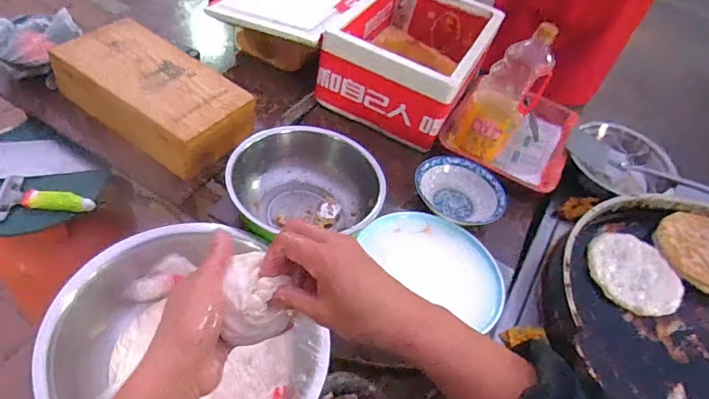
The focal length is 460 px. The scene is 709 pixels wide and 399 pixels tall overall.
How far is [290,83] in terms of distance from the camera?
4.029 ft

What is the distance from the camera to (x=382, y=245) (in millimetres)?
870

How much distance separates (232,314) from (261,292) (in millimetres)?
28

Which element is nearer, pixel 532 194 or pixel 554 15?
pixel 532 194

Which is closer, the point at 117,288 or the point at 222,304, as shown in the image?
the point at 222,304

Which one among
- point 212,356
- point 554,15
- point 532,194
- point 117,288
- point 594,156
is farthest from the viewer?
point 554,15

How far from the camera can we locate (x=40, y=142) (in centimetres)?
86.8

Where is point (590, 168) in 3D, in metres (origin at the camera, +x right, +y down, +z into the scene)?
(0.517, -0.066, 1.076)

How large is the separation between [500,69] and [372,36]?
443 mm

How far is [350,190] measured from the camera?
0.871m

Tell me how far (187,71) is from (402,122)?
1.505 feet

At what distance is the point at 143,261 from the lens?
2.495 feet

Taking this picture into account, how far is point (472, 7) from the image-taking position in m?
1.254

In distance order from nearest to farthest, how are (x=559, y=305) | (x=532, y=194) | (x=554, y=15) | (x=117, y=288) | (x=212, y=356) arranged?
(x=212, y=356)
(x=117, y=288)
(x=559, y=305)
(x=532, y=194)
(x=554, y=15)

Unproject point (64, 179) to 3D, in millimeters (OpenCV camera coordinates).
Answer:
(-555, -39, 846)

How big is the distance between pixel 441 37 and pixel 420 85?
398 millimetres

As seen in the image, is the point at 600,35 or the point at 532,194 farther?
the point at 600,35

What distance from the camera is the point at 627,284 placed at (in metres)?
0.900

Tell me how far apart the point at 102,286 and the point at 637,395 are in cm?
86.9

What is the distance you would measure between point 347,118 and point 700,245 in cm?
75.6

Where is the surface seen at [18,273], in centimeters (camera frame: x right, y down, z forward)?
(-74.2, 16.3, 96.0)

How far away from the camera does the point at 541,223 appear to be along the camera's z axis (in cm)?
99.4

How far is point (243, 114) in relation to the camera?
907 millimetres
